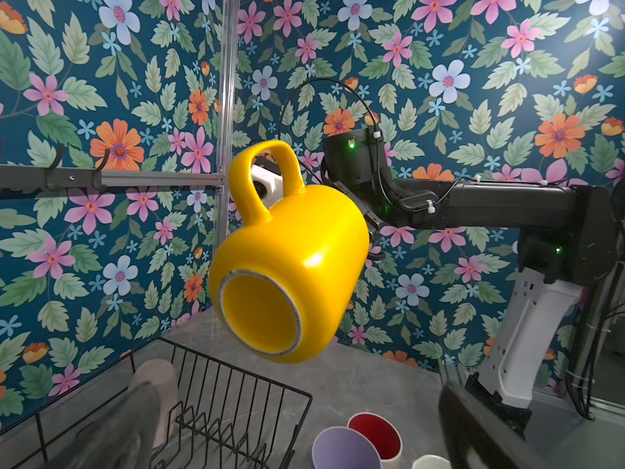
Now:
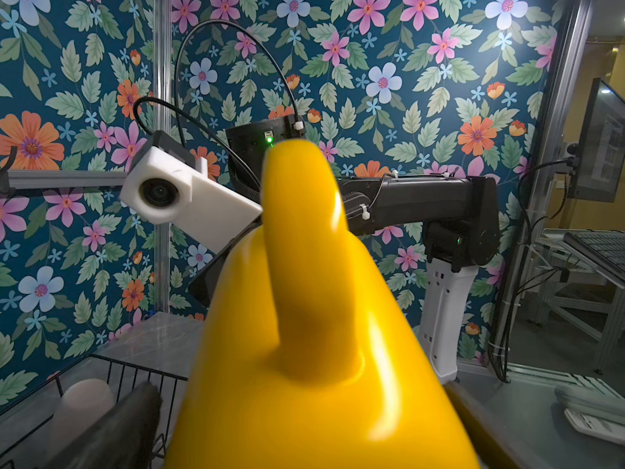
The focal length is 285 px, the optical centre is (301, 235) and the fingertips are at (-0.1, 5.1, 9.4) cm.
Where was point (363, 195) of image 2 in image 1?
[432, 192]
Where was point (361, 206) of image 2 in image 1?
[428, 202]
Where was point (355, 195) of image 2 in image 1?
[424, 192]
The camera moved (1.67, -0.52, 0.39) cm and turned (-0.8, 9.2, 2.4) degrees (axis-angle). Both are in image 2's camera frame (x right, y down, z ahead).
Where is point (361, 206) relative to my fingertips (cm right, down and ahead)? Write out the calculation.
Match in image 1: (428, 202)
Lens distortion: small
Corrected for the turn = (428, 202) rotated by (0.8, -9.2, -2.4) degrees = (375, 196)
Parallax in x = 375 - 361 = 14 px
Pixels from centre = 375 - 301 = 74 px
Depth = (focal length × move right - pixels from centre × move ahead) / parallax = (285 × 1.67 - 74 × 0.39) / 14 = (475.95 - 28.86) / 14 = 447.09 / 14 = 31.9 cm
Right of the camera ≈ 6.8 cm
Down from the camera ≈ -3.0 cm
Offset = (right, down, depth) - fingertips = (6.8, -3.0, 31.9) - (-0.1, 5.1, 9.4) = (6.9, -8.1, 22.5) cm
Would closing now pinch that exact spot? no
